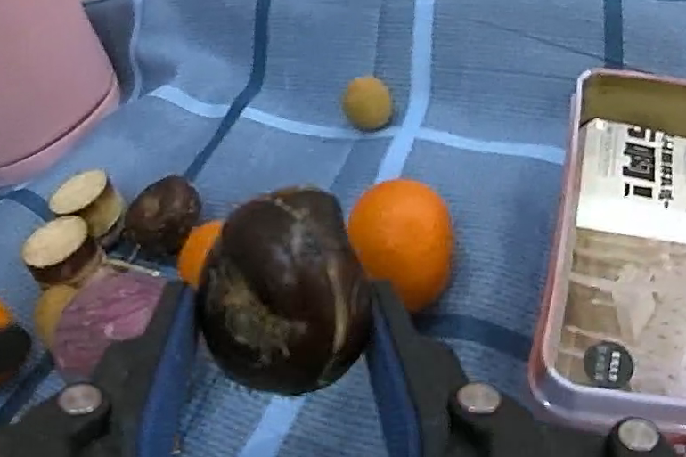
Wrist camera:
How wide does the dark brown fruit near (283, 296) measure? 3.5 cm.
distance camera the dark brown fruit near (283, 296) 10.1 cm.
